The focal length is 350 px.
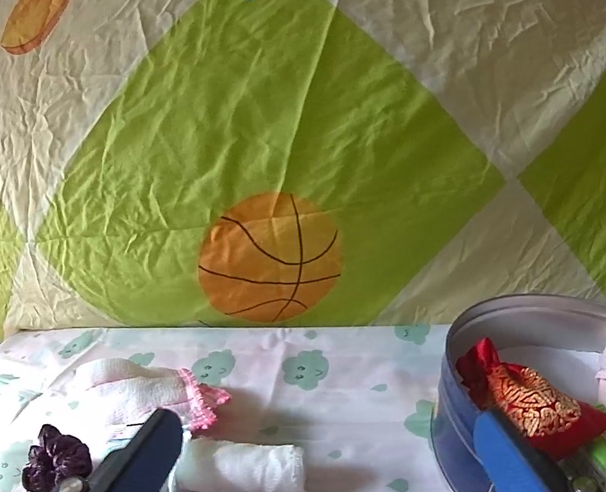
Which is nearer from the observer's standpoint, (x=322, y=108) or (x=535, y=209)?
(x=322, y=108)

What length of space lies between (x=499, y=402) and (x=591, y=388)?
0.167 metres

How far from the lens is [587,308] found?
270 mm

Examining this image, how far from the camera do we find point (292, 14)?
28.1 centimetres

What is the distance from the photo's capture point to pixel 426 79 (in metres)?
0.288

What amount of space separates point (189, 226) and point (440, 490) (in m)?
0.312

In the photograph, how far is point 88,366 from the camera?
23.6 cm

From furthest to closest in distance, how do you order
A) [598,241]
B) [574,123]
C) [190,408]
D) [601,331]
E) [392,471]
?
[598,241]
[574,123]
[601,331]
[190,408]
[392,471]

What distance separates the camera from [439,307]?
14.86 inches

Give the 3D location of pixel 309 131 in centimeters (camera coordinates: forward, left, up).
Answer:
(30.7, -0.4, 10.5)

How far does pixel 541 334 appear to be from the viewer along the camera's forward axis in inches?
11.64

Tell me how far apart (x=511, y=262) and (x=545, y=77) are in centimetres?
22.0

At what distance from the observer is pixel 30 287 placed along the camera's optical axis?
1.258 feet

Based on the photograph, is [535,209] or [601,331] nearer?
[601,331]

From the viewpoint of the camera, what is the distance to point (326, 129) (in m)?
0.306

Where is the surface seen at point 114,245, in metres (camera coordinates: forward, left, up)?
(0.351, 0.208, 0.008)

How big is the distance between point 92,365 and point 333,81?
316mm
